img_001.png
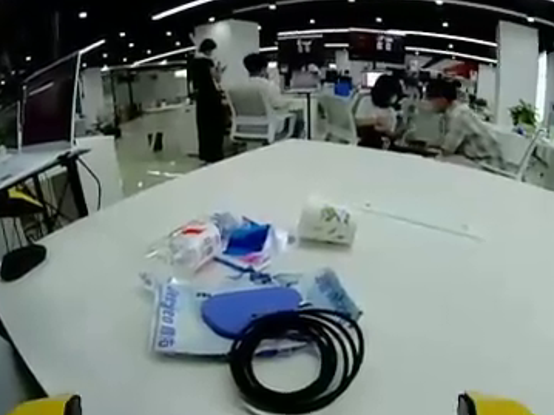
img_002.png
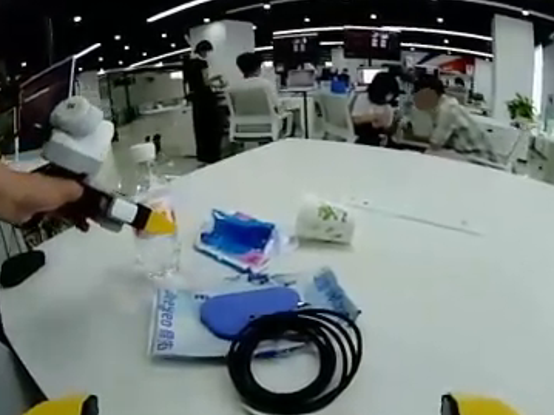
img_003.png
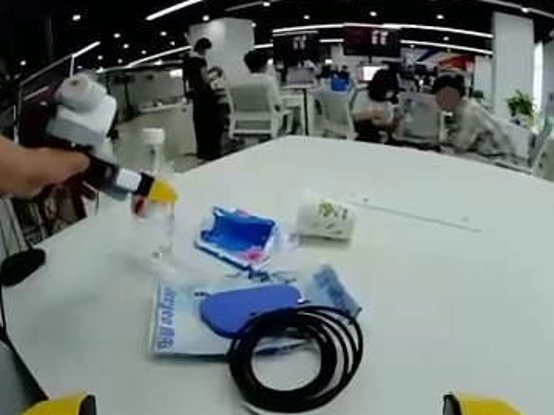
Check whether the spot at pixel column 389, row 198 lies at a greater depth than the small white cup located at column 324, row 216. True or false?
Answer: True.
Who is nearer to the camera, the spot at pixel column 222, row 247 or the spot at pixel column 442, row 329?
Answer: The spot at pixel column 442, row 329.
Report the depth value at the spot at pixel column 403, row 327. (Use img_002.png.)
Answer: ~31.1 cm.
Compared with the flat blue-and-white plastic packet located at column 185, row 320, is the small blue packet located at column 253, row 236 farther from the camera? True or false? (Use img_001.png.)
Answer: True.
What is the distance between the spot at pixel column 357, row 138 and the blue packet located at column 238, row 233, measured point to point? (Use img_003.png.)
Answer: ~226.4 cm.
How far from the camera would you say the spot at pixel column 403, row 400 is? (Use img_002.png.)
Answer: ~22.5 cm.
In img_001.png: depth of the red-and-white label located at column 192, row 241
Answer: ~40.5 cm.
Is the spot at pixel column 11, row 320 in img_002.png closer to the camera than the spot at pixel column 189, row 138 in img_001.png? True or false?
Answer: True.
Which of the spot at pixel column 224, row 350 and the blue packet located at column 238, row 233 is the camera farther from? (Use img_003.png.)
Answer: The blue packet located at column 238, row 233.
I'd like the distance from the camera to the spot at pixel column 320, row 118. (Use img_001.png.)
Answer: ~379.9 cm.
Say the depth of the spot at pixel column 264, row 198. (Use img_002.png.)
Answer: ~68.9 cm.
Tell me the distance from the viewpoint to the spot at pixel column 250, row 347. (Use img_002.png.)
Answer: ~27.3 cm.
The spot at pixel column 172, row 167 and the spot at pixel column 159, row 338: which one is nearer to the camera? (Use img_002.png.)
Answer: The spot at pixel column 159, row 338.
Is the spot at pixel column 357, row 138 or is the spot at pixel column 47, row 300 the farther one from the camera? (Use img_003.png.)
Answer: The spot at pixel column 357, row 138.
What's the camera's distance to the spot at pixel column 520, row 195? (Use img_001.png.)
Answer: ~76.4 cm.
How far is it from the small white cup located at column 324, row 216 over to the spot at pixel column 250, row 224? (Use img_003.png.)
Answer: ~10.7 cm.
